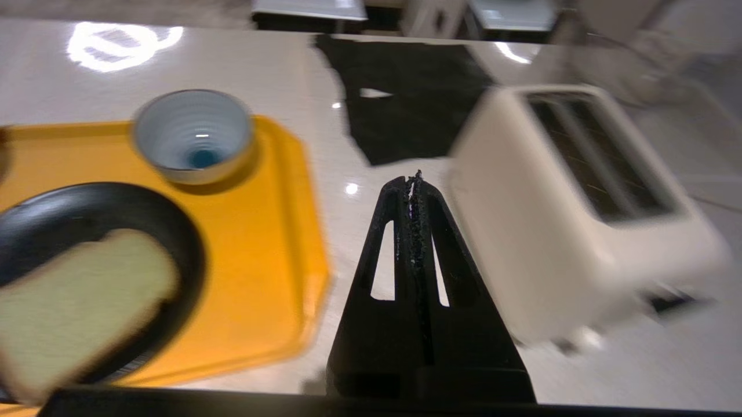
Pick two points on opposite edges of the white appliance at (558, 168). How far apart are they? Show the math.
Actual size: about 20.3 cm
Opposite edges: (518, 87), (627, 307)
Size in pixels = sqrt((627 - 518)^2 + (307 - 87)^2) = 246 px
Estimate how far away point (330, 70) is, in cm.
56.4
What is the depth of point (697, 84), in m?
0.66
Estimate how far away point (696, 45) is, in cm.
60.6
